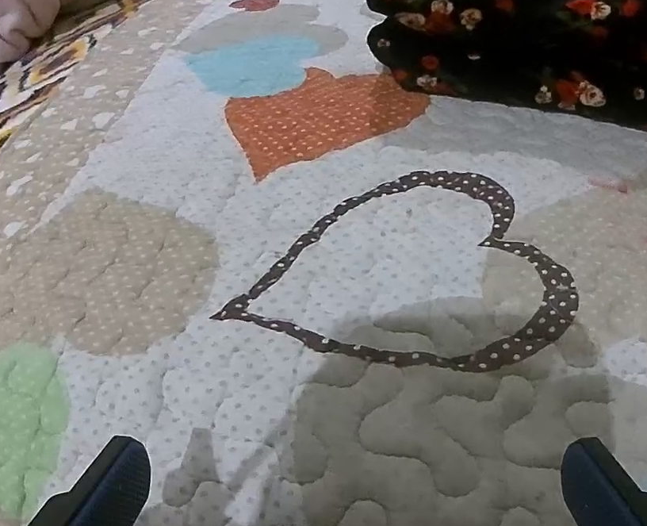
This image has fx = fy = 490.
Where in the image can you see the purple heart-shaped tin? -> purple heart-shaped tin not visible
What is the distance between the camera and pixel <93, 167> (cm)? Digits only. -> 24.8
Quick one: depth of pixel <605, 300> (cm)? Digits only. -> 16.2
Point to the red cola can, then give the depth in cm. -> no red cola can in this image
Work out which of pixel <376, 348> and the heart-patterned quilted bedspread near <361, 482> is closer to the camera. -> heart-patterned quilted bedspread near <361, 482>
